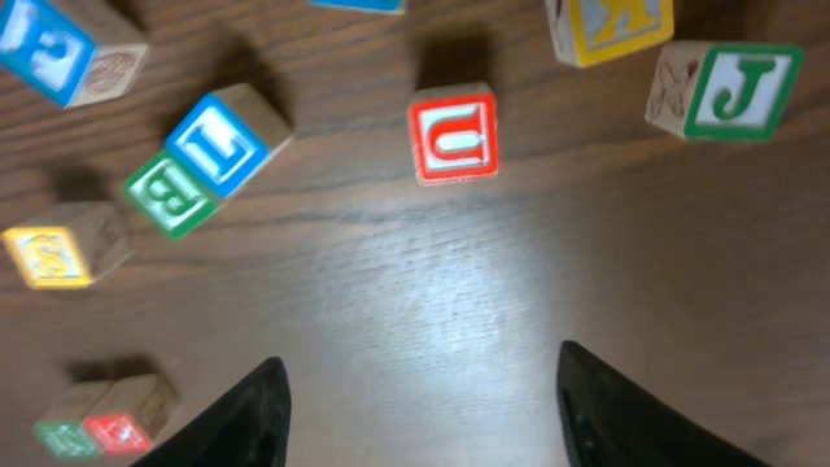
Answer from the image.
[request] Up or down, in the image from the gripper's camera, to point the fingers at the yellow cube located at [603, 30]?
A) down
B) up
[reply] B)
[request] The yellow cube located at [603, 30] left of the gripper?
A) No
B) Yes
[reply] A)
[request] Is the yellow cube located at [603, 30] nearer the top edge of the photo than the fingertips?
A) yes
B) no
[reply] A)
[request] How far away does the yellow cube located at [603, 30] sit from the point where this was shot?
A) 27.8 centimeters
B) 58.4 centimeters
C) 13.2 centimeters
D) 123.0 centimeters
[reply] C)
